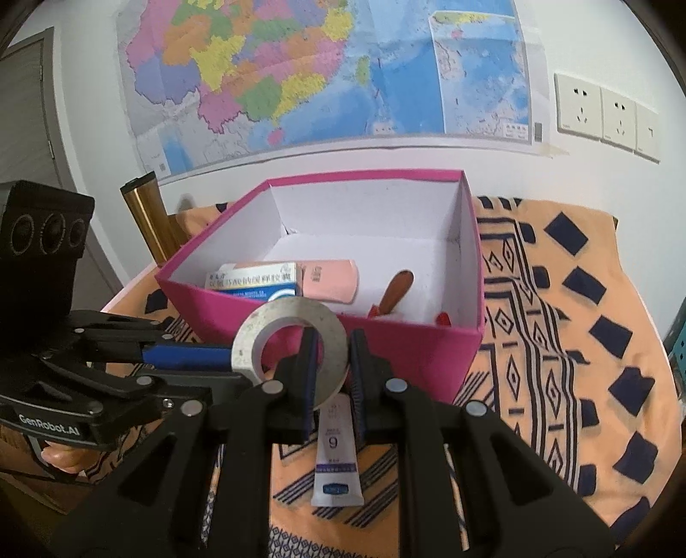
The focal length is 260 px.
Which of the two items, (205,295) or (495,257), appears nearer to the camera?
(205,295)

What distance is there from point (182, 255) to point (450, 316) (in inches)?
11.72

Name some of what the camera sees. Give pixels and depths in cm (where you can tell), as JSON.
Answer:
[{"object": "pink pack", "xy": [330, 283], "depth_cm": 28.0}, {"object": "grey ring", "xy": [257, 326]}, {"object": "blue-white carton", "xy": [253, 281], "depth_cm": 26.1}, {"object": "patterned cloth", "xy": [578, 344]}]

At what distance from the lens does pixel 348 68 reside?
0.966ft

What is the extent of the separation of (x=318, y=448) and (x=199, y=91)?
1.946ft

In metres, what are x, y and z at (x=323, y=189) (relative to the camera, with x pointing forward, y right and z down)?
(0.365, -0.015, -0.117)

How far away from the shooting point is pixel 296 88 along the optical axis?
0.337 metres

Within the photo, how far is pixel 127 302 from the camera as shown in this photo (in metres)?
0.388

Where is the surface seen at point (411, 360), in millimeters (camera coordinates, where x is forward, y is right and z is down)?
(150, 47, 54)

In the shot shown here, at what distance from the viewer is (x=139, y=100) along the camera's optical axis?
43.3 centimetres

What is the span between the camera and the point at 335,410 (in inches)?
7.12

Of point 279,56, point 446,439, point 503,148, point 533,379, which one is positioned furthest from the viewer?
point 279,56

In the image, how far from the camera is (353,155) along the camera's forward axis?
37.9 centimetres

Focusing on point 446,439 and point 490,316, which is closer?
point 446,439

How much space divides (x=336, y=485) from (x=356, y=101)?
0.435 metres

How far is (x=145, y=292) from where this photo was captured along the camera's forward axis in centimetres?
40.4

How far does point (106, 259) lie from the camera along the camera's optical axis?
1021mm

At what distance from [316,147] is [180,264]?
10.76 inches
